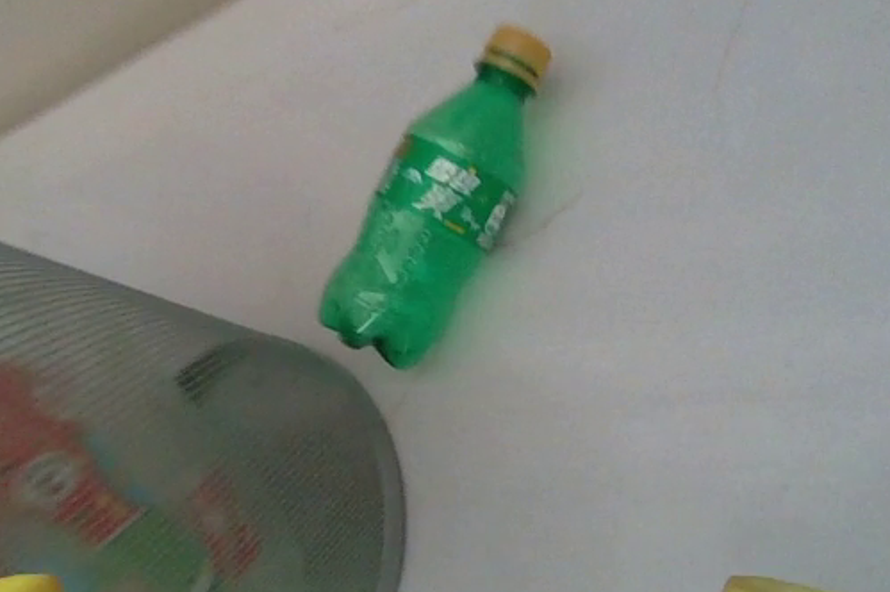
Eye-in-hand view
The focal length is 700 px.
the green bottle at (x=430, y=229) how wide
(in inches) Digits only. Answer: 2.4
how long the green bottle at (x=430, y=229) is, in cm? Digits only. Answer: 15.6
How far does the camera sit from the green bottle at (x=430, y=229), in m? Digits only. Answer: 0.309
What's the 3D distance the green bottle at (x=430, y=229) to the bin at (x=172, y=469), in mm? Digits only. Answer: 148
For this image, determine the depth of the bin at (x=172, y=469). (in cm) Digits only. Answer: 25.5
